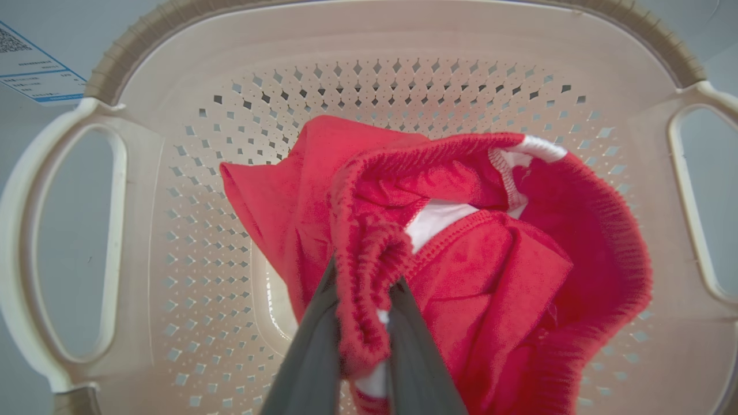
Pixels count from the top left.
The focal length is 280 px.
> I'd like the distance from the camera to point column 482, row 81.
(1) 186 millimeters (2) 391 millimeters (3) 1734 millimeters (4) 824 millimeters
(1) 186 millimeters
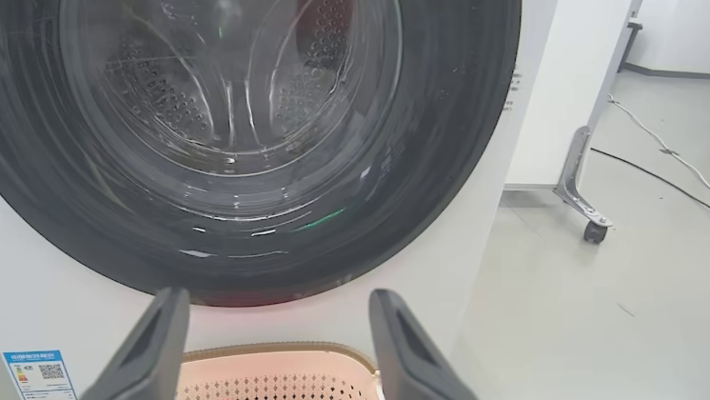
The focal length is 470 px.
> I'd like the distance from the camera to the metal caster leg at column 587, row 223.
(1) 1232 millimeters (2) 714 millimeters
(1) 1232 millimeters
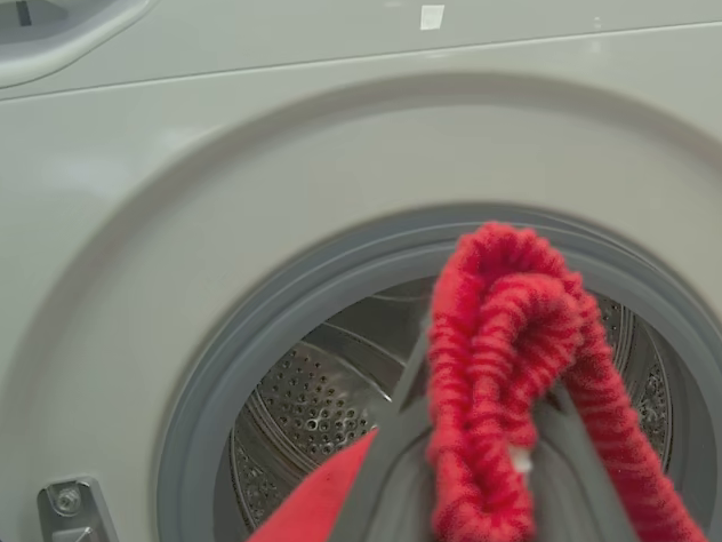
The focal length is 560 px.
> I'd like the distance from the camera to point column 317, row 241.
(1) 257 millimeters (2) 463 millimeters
(1) 257 millimeters
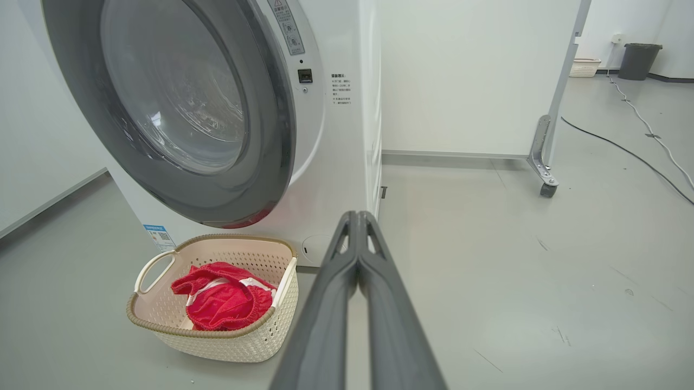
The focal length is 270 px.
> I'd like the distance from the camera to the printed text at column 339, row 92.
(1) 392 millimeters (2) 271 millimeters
(1) 392 millimeters
